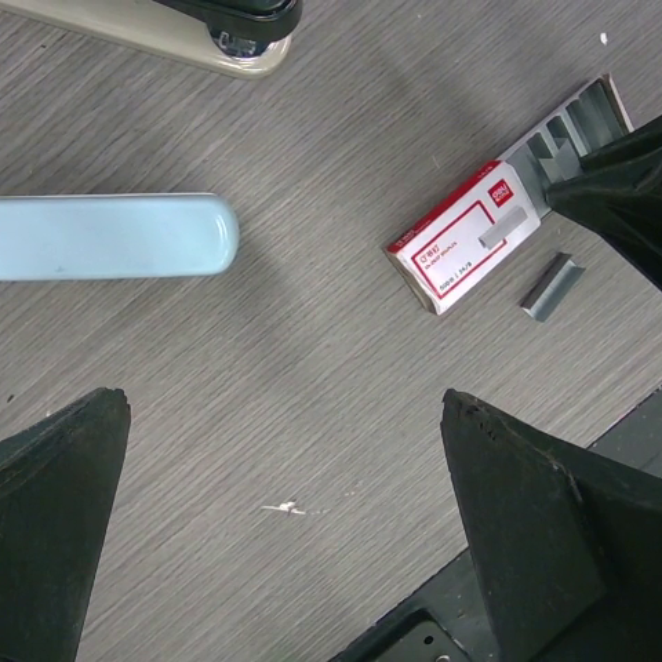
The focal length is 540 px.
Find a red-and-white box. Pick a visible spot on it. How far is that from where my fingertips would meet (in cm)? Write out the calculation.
Where the fingertips would meet: at (282, 400), depth: about 14.9 cm
Red-and-white box: at (473, 231), depth: about 25.4 cm
Forward = object depth - fingertip depth = 25.4 - 14.9 = 10.5 cm
Right of the fingertips: about 8.7 cm
Down from the fingertips: about -6.7 cm
Distance = sqrt(forward^2 + right^2 + down^2) = sqrt(10.5^2 + 8.7^2 + (-6.7)^2) = 15.2 cm
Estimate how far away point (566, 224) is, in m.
0.279
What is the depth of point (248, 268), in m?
0.246
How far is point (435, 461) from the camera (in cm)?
29.7
